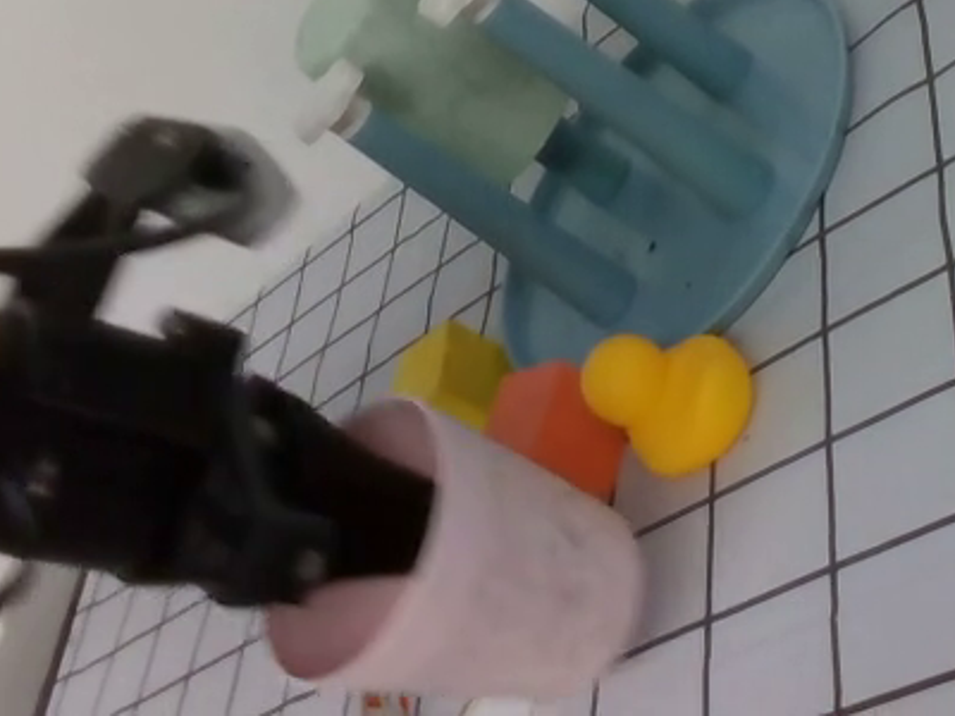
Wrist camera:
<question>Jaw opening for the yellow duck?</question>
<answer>4.7 cm wide.</answer>
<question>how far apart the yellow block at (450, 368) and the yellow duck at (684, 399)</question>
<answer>The distance is about 13.0 cm.</answer>
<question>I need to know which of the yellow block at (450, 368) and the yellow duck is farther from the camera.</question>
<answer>The yellow block is more distant.</answer>
